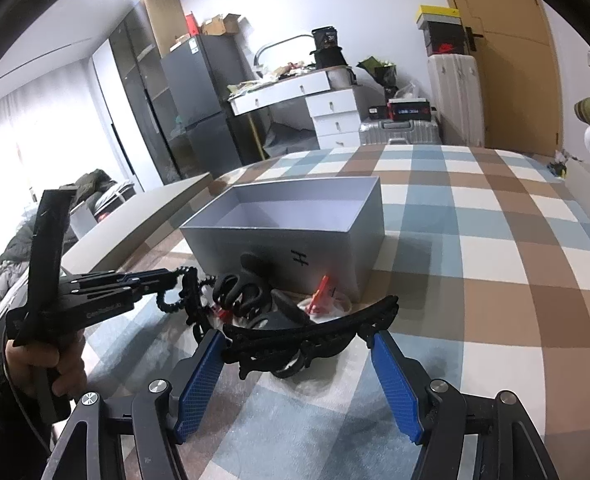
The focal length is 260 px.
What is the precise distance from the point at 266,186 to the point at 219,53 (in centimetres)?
221.2

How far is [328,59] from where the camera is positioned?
1412 mm

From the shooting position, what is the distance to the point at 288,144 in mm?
1967

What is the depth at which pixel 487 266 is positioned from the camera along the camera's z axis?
177 mm

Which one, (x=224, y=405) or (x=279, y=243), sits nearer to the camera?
(x=224, y=405)

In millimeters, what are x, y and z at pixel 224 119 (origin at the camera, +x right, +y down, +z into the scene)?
(-574, -1006, 1897)

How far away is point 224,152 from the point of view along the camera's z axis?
6.930ft

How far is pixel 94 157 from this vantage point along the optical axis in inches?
94.84

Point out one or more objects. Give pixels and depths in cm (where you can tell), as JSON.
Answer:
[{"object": "long black hair clip", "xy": [313, 331], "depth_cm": 11.3}, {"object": "hair tie", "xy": [176, 300]}, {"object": "box", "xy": [293, 244], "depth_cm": 18.6}]

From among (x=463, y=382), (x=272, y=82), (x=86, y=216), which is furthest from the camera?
(x=272, y=82)

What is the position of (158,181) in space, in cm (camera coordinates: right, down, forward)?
(-165.8, -75.1, 275.3)

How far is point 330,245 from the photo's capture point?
0.171 m

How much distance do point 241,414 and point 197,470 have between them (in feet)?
0.169

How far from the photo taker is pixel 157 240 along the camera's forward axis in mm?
413

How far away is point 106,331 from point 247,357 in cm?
26.1

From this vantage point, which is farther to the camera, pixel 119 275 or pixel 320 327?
pixel 119 275

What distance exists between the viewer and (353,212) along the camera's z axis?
0.254 meters

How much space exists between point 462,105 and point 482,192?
136.8cm
